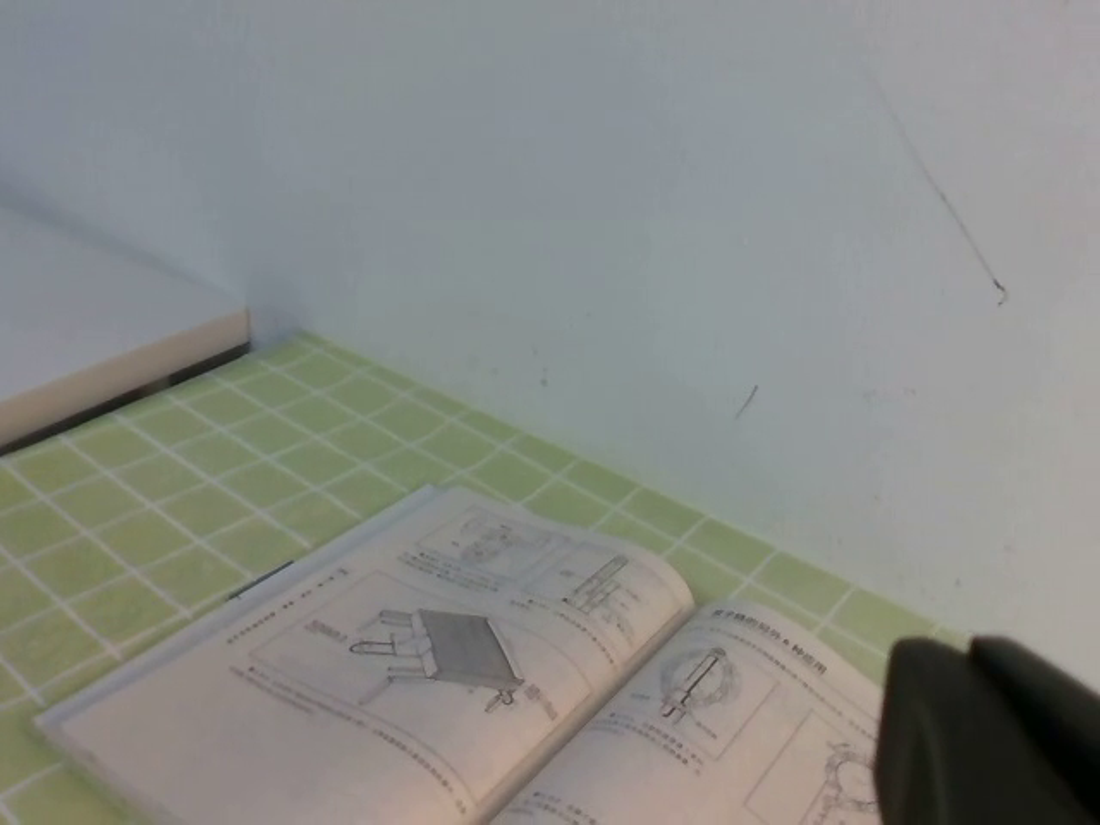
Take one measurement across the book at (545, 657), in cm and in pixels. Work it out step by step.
Real span ~ 32.9 cm
Edge pixels: (140, 657), (839, 657)
Span in pixels = 839 - 140 = 699 px
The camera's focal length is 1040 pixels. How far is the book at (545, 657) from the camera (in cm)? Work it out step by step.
Distance from the camera = focal length * real span / span in pixels = 1040 * 32.9 / 699 = 48.9 cm
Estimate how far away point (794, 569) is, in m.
0.579
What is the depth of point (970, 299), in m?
0.477
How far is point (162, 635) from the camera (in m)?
0.508
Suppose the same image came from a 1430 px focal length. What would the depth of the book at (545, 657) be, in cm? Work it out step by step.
Distance from the camera = focal length * real span / span in pixels = 1430 * 32.9 / 699 = 67.3 cm
